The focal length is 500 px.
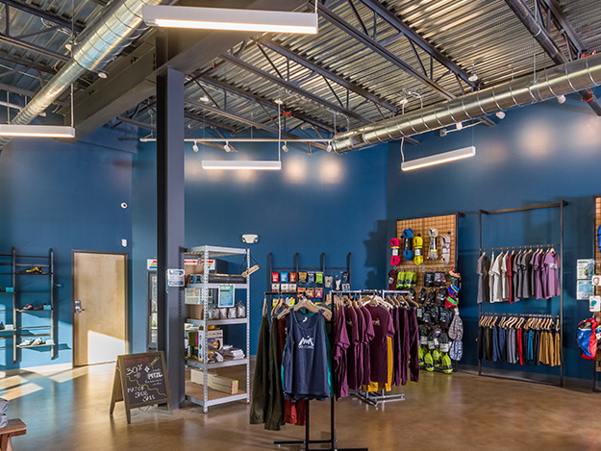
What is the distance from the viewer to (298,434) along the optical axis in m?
5.12

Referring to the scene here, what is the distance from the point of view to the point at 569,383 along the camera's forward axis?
776 centimetres

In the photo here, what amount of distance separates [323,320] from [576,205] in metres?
5.65

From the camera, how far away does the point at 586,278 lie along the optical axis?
25.2ft

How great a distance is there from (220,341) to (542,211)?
5.71 m

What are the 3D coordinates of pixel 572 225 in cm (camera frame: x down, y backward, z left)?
(0, -801, -438)

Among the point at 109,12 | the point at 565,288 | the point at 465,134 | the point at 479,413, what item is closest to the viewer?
the point at 109,12

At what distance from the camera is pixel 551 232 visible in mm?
8230

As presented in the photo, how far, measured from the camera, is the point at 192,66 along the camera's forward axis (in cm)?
640

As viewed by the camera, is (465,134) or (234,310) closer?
(234,310)

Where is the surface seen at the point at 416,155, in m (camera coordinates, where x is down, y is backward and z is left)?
(-1.46, -10.38, -2.42)

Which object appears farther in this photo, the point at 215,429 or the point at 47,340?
the point at 47,340

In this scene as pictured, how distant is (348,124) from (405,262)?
9.76 ft

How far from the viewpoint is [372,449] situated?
4.67 metres

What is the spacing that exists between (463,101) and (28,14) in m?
6.01

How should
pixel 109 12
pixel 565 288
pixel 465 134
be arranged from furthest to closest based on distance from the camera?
pixel 465 134, pixel 565 288, pixel 109 12

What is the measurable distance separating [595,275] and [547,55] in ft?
10.9

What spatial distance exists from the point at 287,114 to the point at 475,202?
3.87 metres

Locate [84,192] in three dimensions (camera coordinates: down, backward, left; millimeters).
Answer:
(-651, -9981, 4319)

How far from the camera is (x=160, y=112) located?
6557 millimetres

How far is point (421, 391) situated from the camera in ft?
23.6

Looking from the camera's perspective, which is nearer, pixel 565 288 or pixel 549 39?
pixel 549 39

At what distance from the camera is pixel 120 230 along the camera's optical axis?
1046 centimetres
